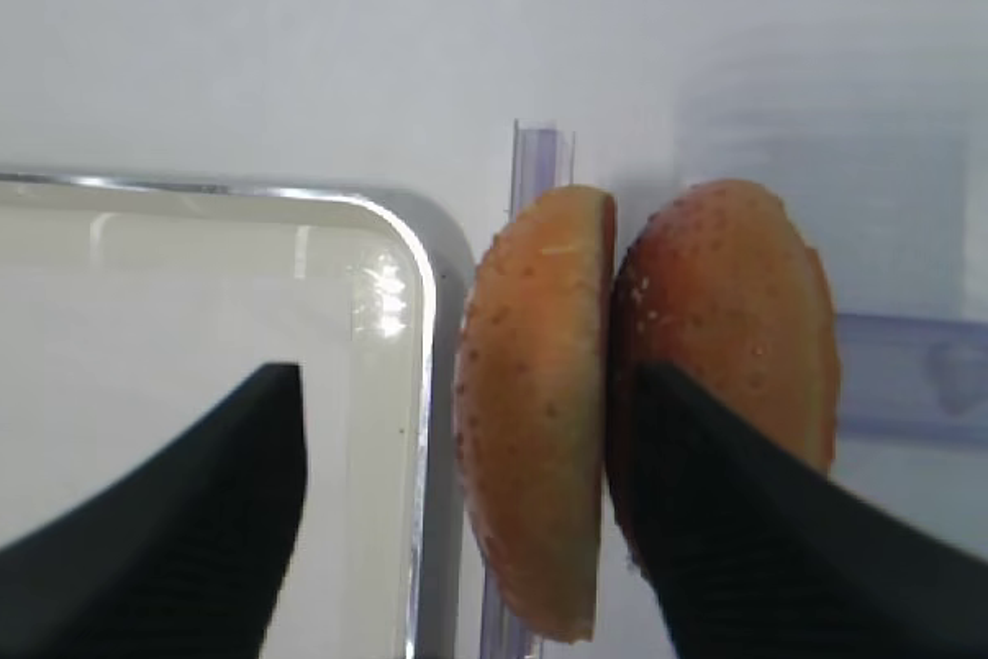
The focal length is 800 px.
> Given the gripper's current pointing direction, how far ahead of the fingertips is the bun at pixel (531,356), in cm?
1.4 centimeters.
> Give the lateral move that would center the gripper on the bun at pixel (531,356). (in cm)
1.1 centimeters right.
